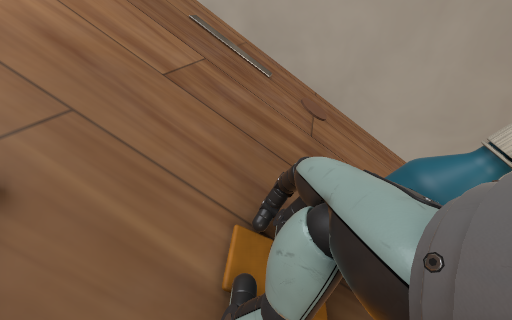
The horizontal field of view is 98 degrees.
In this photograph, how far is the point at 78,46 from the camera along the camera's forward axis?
0.731ft

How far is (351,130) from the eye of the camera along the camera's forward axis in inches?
22.01

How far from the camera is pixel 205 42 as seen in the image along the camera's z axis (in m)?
0.41

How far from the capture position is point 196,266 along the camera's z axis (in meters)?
0.15

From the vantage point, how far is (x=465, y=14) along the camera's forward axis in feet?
3.41

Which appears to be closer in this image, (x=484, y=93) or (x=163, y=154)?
(x=163, y=154)

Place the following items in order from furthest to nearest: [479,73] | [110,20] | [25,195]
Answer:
[479,73], [110,20], [25,195]

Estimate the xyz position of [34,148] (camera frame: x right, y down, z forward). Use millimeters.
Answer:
(-140, -7, 141)

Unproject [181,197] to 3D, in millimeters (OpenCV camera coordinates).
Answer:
(-59, 29, 175)

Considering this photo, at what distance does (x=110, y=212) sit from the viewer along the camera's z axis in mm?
141

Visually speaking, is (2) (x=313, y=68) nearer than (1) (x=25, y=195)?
No

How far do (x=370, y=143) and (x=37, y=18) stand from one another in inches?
24.80

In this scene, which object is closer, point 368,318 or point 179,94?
point 368,318

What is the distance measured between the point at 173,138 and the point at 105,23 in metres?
0.19

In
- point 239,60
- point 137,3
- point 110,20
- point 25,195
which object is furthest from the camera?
point 239,60

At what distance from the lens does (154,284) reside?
0.423 feet

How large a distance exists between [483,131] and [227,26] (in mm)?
1562

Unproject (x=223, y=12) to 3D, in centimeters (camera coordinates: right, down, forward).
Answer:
(-18.7, -84.9, 128.4)

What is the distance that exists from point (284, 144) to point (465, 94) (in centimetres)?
144.3

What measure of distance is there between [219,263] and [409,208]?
131mm

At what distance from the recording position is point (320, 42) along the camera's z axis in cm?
124.4

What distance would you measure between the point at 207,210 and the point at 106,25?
10.55 inches

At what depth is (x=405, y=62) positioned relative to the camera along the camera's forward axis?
1.20 metres
